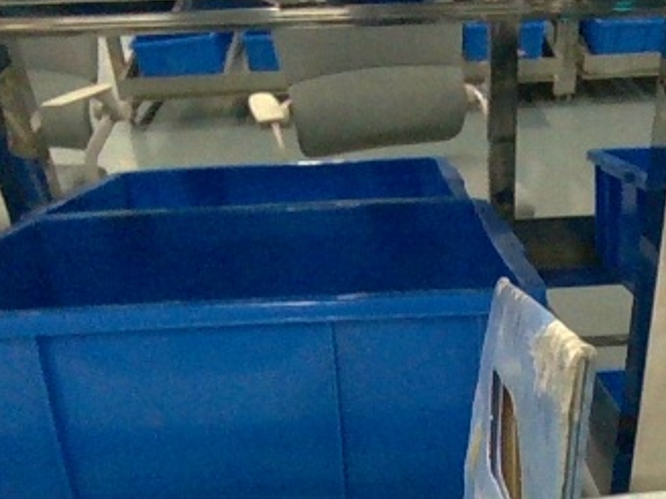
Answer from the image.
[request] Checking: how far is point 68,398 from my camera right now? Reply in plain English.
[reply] Approximately 58.5 cm.
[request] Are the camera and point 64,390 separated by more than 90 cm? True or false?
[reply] false
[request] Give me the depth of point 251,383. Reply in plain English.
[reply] Roughly 57.6 cm from the viewpoint.
